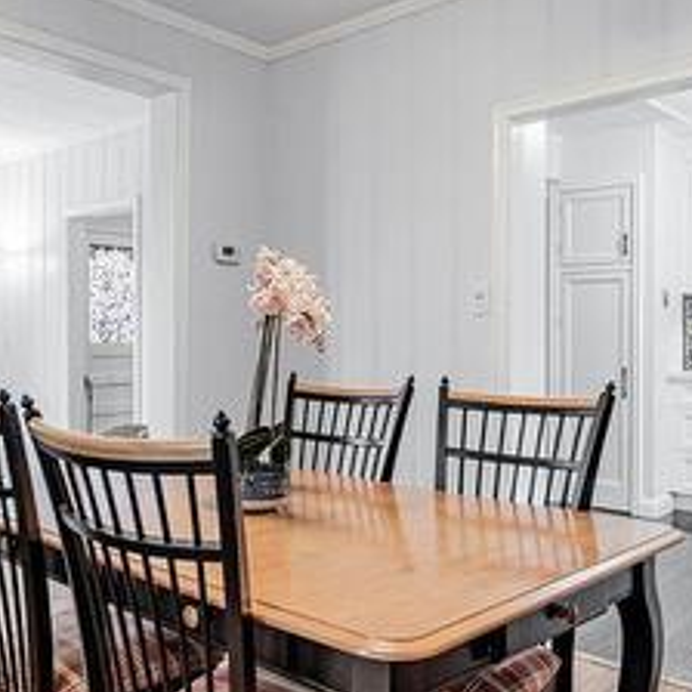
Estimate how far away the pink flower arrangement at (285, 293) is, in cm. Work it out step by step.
Endpoints: (251, 272), (332, 321)
Actual size ≈ 21.6 cm
Size in pixels = √((332 − 251)² + (321 − 272)²) = 95 px
Focal length ≈ 860 px
Distance from the camera = focal length × actual size / size in pixels = 860 × 21.6 / 95 = 195.5 cm
